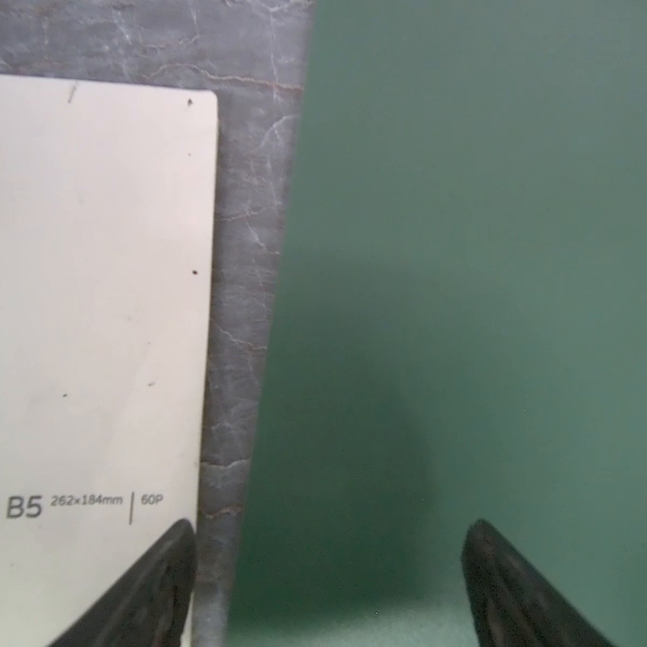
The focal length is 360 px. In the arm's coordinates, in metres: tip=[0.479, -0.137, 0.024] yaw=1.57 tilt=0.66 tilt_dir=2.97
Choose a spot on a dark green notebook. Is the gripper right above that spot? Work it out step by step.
Dark green notebook: at (528, 358)
Spot straight below the gripper: (327, 512)
Gap right in the picture ≈ 0.069 m
Gap up in the picture ≈ 0.044 m
Picture right, in the arm's axes = (cos(yaw), sin(yaw)) = (cos(1.57), sin(1.57)) = (0.001, 1.000)
Picture up, in the arm's axes = (-sin(yaw), cos(yaw)) = (-1.000, 0.001)
Move = gap right · picture right + gap up · picture up = 0.069 · (0.001, 1.000) + 0.044 · (-1.000, 0.001) = (-0.044, 0.069) m
New position = tip + move = (0.479, -0.137) + (-0.044, 0.069) = (0.435, -0.068) m
Distance to move = √((-0.044)² + 0.069²) = 0.082 m
Lined up (within 0.02 m)? 0.082 ≥ 0.02, so no
